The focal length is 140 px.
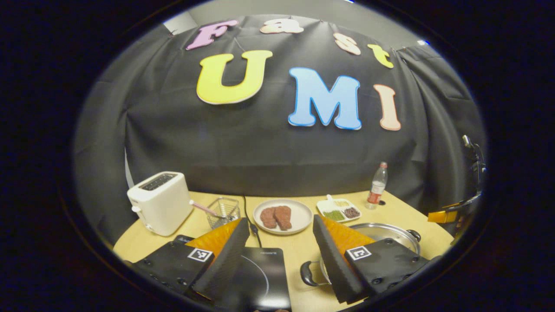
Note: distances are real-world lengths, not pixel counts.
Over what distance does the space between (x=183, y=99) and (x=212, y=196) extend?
55.9cm

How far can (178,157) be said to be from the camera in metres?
0.555

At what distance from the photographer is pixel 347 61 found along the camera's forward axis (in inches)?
20.81

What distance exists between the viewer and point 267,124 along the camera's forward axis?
0.567 metres

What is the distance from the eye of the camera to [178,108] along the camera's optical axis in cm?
50.3

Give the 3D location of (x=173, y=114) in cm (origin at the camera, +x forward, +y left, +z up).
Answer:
(50.4, 50.8, 23.9)

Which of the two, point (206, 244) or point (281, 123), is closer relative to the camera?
point (206, 244)

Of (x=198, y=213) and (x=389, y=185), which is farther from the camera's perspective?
(x=389, y=185)

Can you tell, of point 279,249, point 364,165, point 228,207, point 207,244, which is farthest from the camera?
point 364,165

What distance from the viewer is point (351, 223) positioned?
0.407m

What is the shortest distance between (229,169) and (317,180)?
1.349 ft

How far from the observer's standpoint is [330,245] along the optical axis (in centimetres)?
8.3

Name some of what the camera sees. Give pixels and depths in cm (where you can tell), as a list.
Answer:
- wire basket (223, 210)
- pot (383, 232): 26.9 cm
- white toaster (160, 201)
- water bottle (377, 186)
- cooktop (260, 279)

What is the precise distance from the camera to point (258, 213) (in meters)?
0.489

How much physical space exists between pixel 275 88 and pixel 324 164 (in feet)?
1.489

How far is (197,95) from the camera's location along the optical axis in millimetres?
504

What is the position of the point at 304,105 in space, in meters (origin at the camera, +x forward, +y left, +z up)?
(0.562, -0.114, 0.256)

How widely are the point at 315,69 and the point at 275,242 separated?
0.825 m
